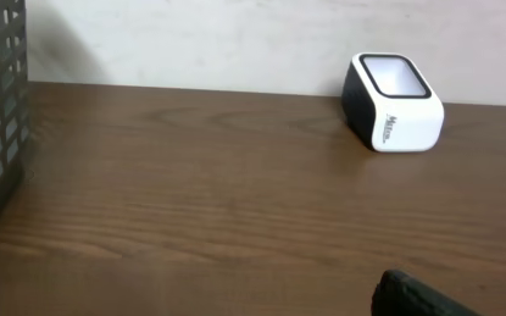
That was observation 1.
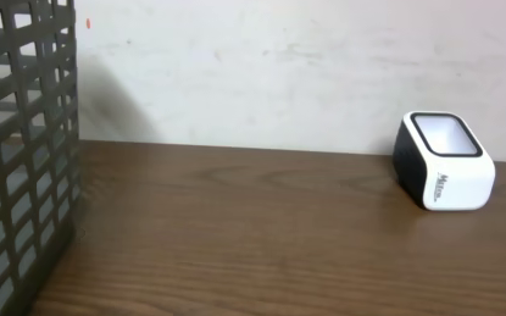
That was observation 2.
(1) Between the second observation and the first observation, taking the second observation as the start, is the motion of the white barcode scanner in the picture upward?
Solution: yes
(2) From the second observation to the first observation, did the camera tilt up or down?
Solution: down
